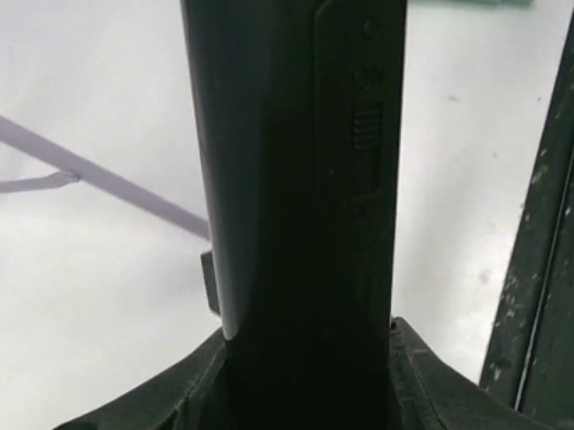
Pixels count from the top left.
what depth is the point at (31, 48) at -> Roughly 55.1 cm
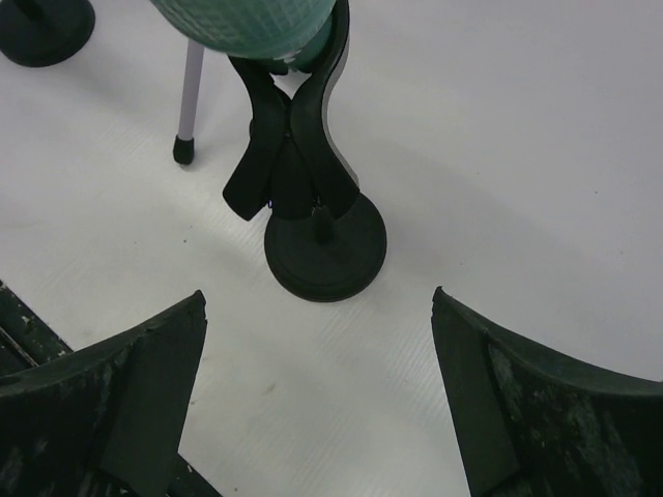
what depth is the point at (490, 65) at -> Roughly 41.7 cm
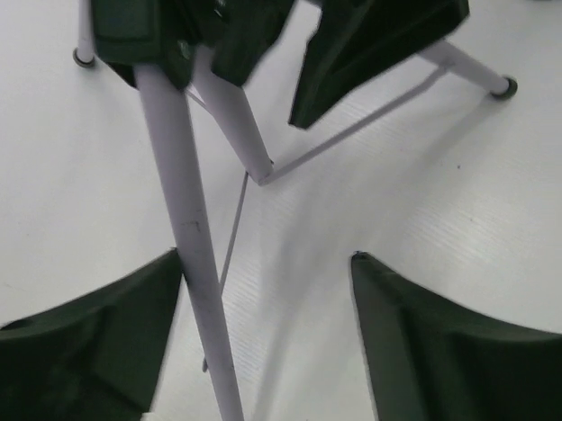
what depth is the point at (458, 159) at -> Roughly 31.1 cm
